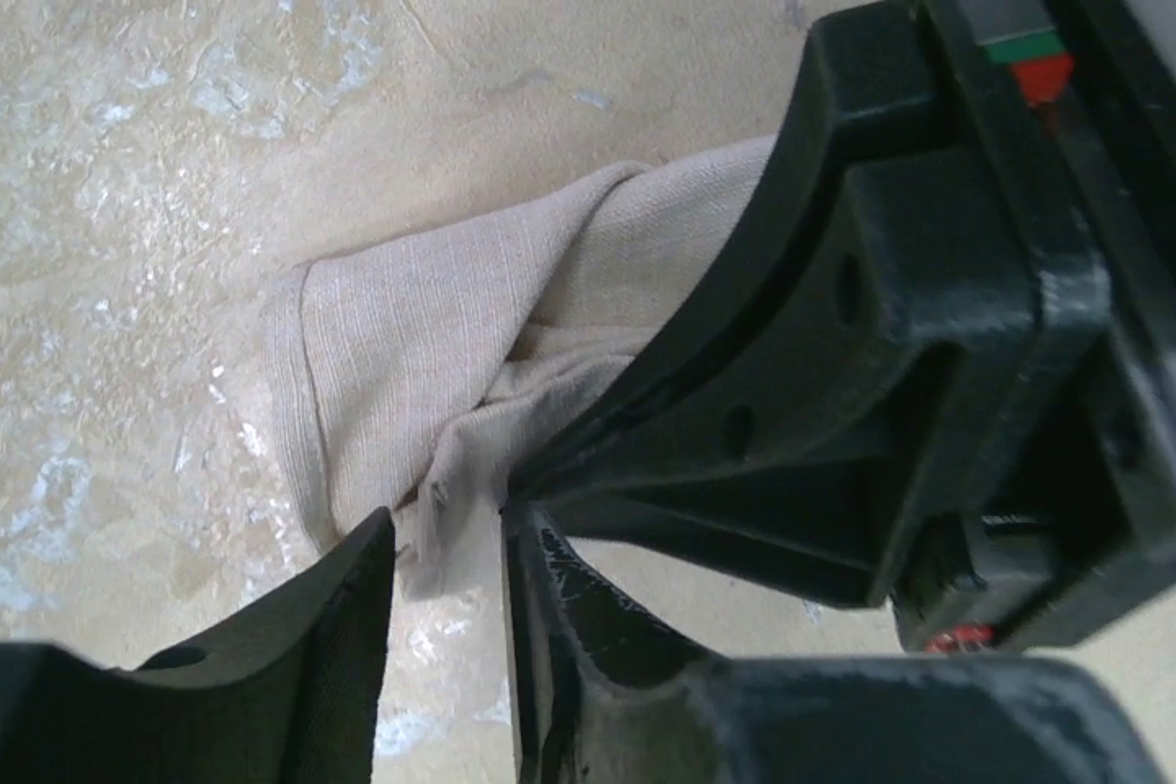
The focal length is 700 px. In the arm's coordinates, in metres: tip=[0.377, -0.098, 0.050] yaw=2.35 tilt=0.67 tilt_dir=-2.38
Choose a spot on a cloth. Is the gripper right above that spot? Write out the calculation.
Cloth: at (448, 338)
Spot straight below the gripper: (460, 499)
Offset right in the picture ≈ -0.002 m
Offset up in the picture ≈ 0.037 m
Picture right, in the arm's axes = (cos(yaw), sin(yaw)) = (cos(2.35), sin(2.35)) = (-0.703, 0.711)
Picture up, in the arm's axes = (-sin(yaw), cos(yaw)) = (-0.711, -0.703)
Move = offset right · picture right + offset up · picture up = -0.002 · (-0.703, 0.711) + 0.037 · (-0.711, -0.703) = (-0.025, -0.027) m
Target = tip + move = (0.377, -0.098) + (-0.025, -0.027) = (0.352, -0.125) m
Length of the move = √((-0.025)² + (-0.027)²) = 0.037 m
Lined up (within 0.02 m)? 0.037 ≥ 0.02, so no
